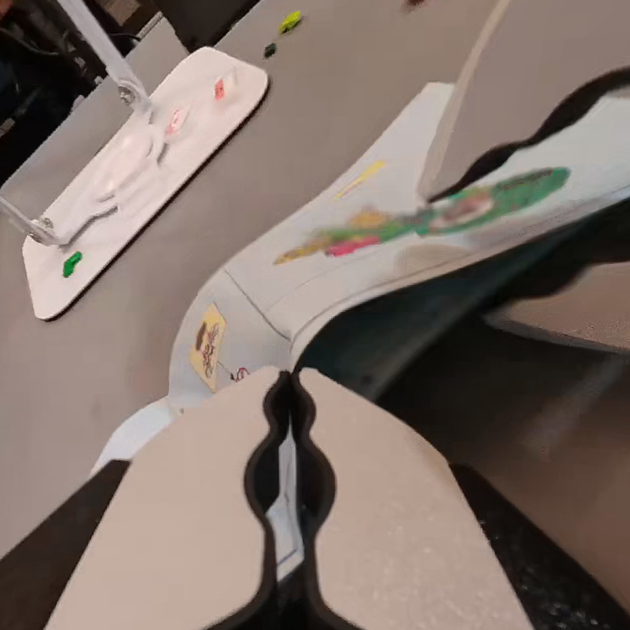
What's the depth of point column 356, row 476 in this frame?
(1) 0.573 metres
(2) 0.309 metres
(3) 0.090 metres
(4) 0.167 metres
3
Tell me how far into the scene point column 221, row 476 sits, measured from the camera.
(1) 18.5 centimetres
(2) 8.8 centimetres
2
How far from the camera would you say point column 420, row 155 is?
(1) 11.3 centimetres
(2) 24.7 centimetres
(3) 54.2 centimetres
2
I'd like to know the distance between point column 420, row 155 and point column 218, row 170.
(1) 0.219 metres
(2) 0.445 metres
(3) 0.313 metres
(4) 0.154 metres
4
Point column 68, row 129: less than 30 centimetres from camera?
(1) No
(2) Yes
1
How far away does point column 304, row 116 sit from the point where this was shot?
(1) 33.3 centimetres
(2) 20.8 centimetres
1
